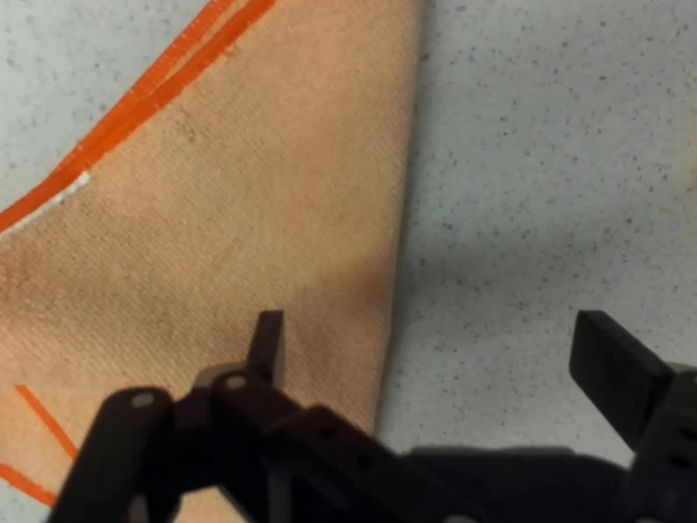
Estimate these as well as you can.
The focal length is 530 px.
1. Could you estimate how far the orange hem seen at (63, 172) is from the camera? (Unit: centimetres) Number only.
18.0
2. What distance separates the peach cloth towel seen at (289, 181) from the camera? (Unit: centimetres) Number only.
19.3
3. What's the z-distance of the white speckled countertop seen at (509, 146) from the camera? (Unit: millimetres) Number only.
205
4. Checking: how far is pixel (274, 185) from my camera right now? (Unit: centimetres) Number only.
19.3
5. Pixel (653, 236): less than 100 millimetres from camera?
no
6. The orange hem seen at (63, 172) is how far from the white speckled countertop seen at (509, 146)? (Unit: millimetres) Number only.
161
